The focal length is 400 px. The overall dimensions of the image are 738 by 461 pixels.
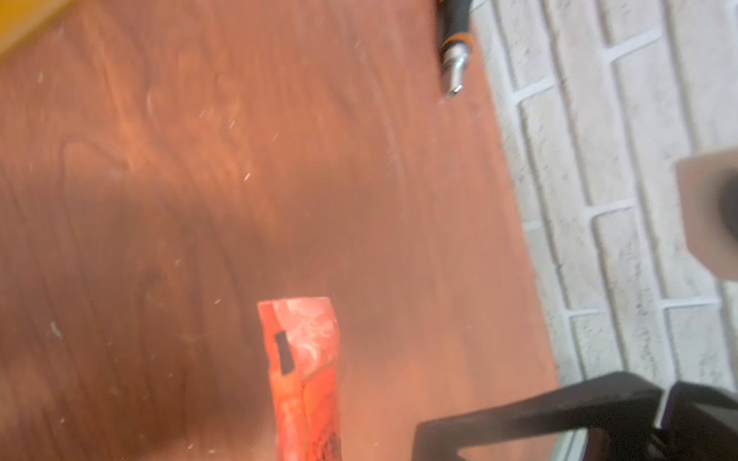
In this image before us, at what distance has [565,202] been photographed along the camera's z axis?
21.20 inches

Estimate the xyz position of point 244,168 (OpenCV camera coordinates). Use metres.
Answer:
(-0.061, -0.027, 0.191)

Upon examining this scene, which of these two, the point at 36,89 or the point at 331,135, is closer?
the point at 36,89

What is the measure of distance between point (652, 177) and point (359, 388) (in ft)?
1.382

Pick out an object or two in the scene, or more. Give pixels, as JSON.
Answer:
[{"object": "red tea bag", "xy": [303, 385]}]

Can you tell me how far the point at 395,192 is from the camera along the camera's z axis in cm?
30.0

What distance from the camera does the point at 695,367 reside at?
50.0 cm

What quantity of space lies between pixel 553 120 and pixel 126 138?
0.494 meters

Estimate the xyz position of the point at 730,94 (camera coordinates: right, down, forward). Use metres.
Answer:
(0.327, -0.113, 0.452)

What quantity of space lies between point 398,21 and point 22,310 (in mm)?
332

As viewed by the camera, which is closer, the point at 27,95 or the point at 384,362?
the point at 27,95

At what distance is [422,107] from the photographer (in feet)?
1.186

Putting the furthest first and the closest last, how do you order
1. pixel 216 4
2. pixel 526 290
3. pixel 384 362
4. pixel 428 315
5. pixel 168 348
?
pixel 526 290 > pixel 428 315 > pixel 384 362 > pixel 216 4 > pixel 168 348

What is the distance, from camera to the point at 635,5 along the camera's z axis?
1.566 feet

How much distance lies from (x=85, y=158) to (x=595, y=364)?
0.601 m

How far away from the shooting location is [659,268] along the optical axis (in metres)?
0.501

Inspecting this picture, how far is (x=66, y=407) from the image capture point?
0.109m

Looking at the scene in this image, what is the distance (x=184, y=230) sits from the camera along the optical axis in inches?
6.20
